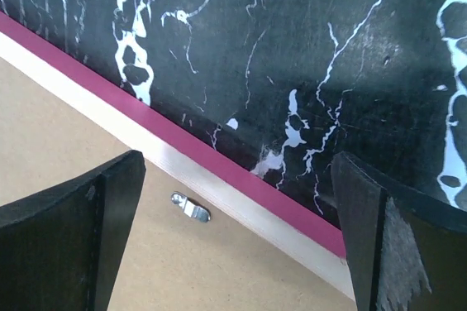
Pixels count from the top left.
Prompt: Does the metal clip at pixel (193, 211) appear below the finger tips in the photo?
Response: Yes.

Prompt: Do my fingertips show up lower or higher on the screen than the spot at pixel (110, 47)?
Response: The fingertips are lower in the image.

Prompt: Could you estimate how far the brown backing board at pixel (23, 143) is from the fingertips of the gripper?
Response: Close to 16.4 centimeters.

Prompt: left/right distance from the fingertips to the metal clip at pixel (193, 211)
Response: I'd say 2.3 centimeters to the left.

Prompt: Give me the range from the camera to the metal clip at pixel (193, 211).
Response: I'd say 18.5 centimeters.

